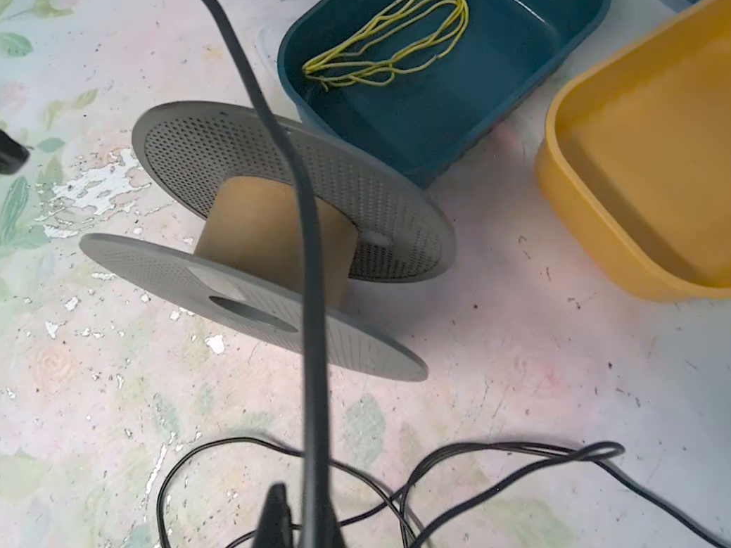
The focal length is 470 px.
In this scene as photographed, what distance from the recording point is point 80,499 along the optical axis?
1.094ft

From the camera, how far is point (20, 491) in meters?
0.333

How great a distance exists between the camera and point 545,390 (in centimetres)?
36.5

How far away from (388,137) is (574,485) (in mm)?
271

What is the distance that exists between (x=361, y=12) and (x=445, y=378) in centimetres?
29.3

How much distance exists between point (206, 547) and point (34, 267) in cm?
25.7

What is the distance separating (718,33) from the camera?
41.8 centimetres

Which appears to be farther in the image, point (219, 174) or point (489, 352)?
point (489, 352)

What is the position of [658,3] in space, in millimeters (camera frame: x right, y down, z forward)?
(255, -228, 454)

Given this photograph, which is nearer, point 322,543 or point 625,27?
point 322,543

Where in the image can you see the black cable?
[306, 307]

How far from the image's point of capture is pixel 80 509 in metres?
0.331

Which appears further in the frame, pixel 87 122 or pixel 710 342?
pixel 87 122

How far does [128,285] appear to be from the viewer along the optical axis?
376 millimetres

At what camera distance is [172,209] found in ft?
1.286

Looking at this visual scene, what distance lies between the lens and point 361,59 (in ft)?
1.401

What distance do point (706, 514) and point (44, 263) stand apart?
1.680 ft

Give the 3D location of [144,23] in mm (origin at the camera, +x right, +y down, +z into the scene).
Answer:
(-228, -242, 446)
